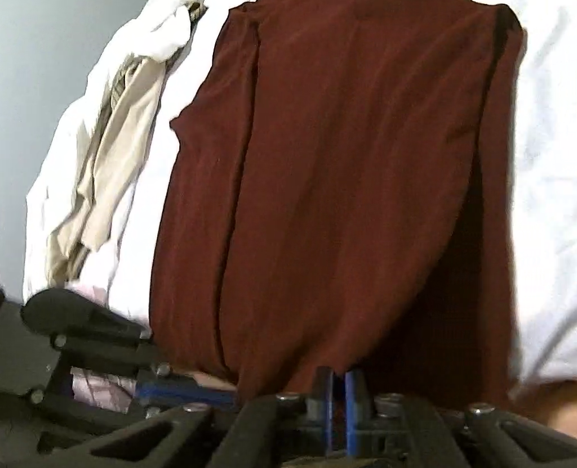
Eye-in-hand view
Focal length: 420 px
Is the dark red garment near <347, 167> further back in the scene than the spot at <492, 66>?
yep
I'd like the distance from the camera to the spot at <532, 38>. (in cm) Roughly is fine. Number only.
22
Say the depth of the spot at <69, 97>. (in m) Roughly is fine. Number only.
1.72
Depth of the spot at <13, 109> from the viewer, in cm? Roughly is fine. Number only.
153
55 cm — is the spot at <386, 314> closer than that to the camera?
yep
